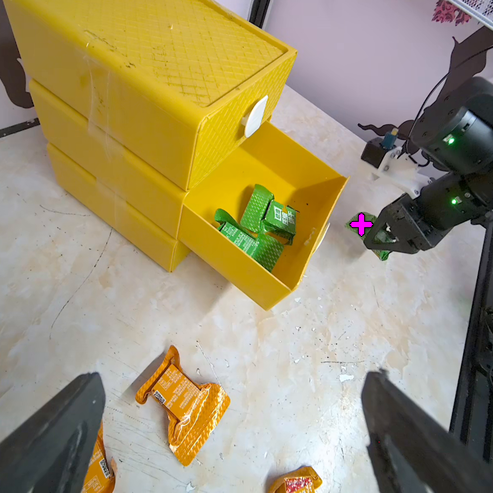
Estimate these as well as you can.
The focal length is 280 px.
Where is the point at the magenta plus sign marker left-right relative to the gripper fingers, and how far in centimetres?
Right 22.0 cm.
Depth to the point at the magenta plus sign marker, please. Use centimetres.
About 45.7 cm.
